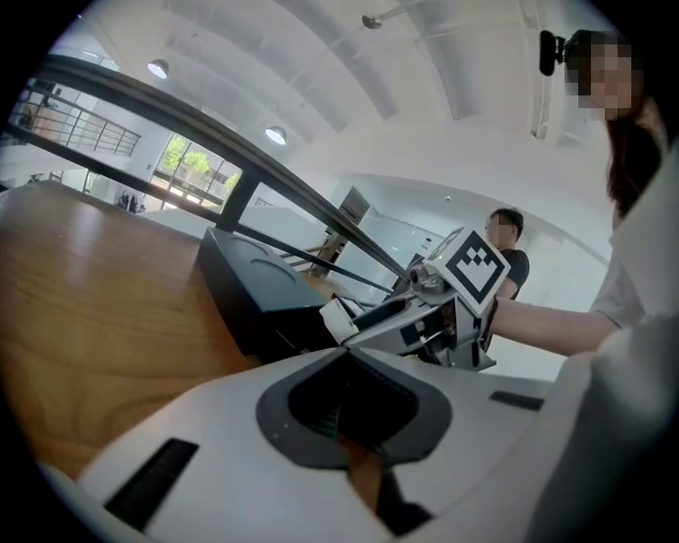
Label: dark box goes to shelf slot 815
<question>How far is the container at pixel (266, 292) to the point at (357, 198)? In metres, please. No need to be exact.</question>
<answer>4.4m</answer>
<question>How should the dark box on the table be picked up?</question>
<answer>Grip it firmly by its opposite sides and keep it level as you lift it.</answer>
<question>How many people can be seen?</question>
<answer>Two people</answer>
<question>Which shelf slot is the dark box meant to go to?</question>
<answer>Slot 815</answer>
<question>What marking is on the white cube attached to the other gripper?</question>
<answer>A black and white square marker pattern</answer>
